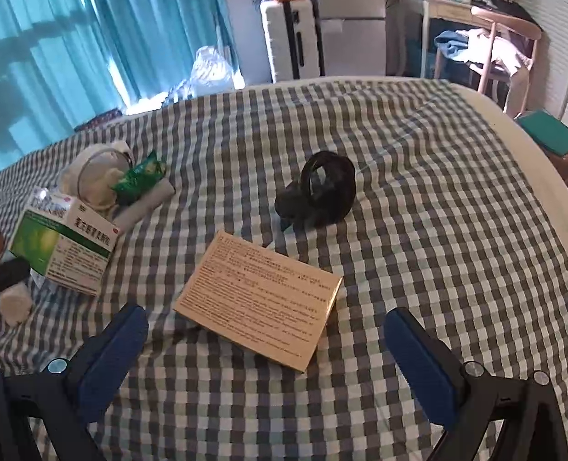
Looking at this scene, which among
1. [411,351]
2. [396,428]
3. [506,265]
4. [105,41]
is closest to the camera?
[411,351]

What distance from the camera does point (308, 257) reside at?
239 mm

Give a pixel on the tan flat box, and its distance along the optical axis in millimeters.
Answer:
(263, 292), 194 millimeters

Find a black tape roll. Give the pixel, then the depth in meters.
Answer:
[321,191], 0.230 meters

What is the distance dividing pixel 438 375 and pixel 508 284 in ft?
0.65

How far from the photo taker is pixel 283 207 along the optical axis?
250mm

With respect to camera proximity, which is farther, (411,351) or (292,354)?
(292,354)

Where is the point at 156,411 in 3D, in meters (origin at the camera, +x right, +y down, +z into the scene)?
(-0.097, 0.143, 0.172)

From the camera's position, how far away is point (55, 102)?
3.271ft

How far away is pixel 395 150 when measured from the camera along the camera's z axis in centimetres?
28.4

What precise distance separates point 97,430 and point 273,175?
0.31 meters

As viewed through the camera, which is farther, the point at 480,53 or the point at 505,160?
the point at 480,53

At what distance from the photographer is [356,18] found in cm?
120.3

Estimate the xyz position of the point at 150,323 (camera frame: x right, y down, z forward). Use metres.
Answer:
(-0.112, 0.080, 0.212)

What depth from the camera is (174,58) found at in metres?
1.68

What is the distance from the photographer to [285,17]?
117.8 cm

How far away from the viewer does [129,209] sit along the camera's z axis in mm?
284

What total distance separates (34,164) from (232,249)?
0.51 metres

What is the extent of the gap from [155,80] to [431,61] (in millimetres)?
1941
